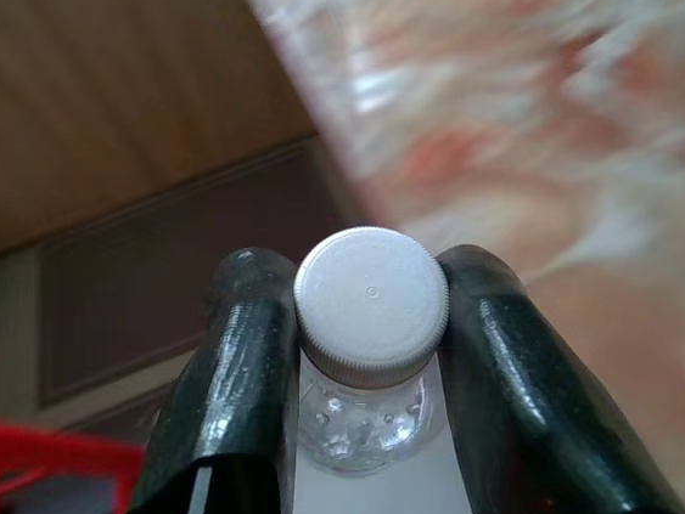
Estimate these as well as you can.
- So how far is the point at <383, 249> from the point at <589, 131>? I need it in millimetres. Format: JSON
- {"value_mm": 219}
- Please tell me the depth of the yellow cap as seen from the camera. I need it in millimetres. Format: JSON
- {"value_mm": null}
- If I drew a straight line from the point at <349, 168> to the point at <486, 86>, how long would it be? I need it in millimetres. Format: JSON
- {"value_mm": 98}
